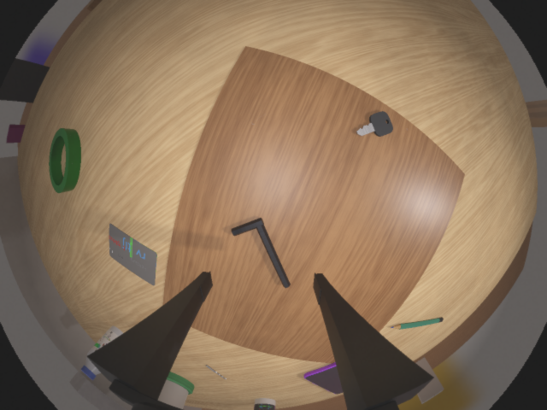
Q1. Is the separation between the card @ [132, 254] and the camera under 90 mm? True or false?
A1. false

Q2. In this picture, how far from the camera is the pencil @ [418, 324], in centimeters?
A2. 18.2 cm

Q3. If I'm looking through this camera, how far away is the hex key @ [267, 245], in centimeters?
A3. 15.9 cm

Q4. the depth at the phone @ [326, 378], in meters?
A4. 0.207 m

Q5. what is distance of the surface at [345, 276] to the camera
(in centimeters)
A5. 17.1 cm

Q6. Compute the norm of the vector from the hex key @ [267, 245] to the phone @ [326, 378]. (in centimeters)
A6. 28.2 cm

